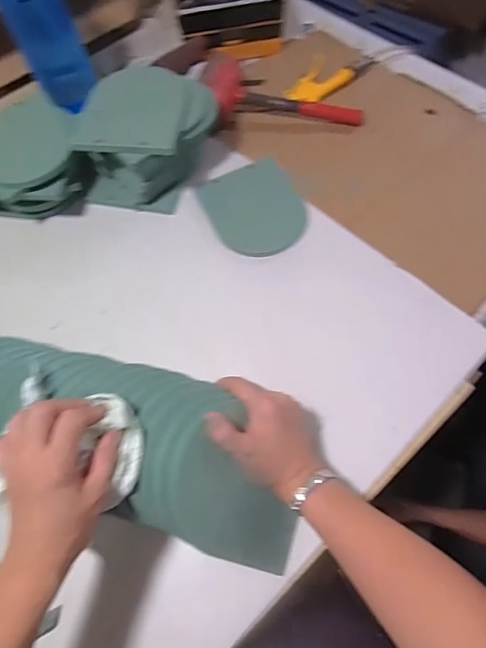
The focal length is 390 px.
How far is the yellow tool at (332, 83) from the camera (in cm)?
78.7
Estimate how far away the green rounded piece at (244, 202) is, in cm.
63.0
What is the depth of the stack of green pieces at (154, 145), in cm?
62.3
